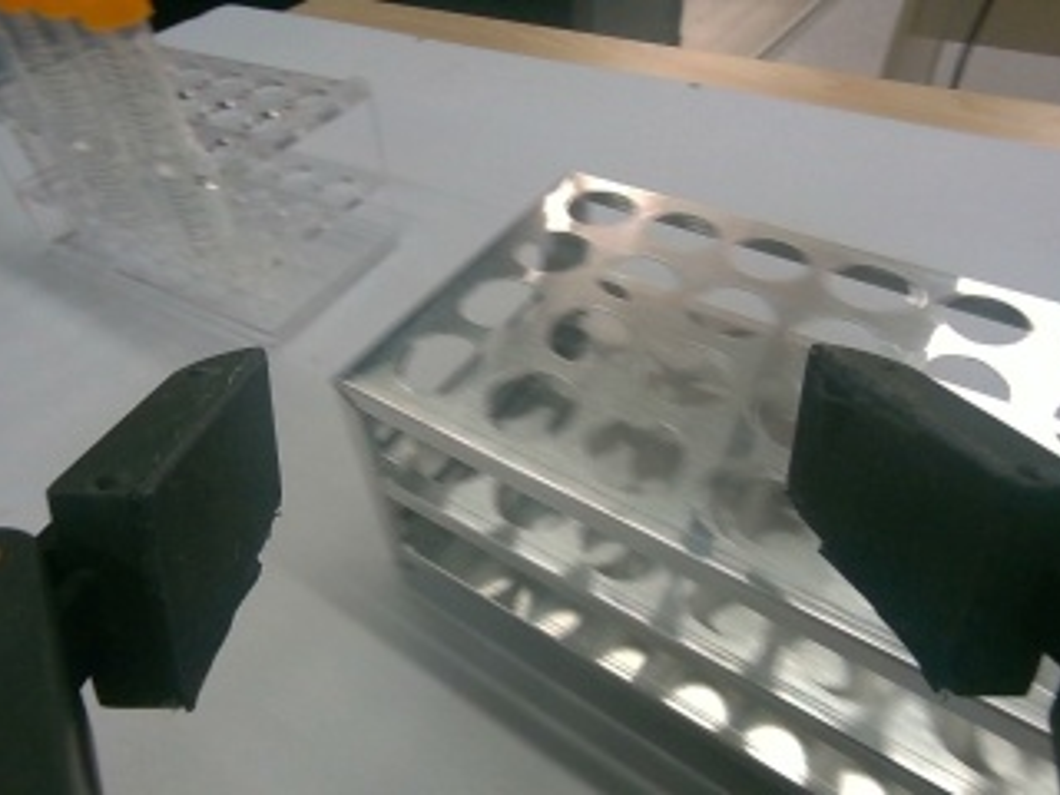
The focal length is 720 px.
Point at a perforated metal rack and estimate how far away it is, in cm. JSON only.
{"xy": [574, 402], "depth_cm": 14.7}
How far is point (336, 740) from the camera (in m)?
0.175
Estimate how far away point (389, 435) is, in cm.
16.8
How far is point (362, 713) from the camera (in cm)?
17.8
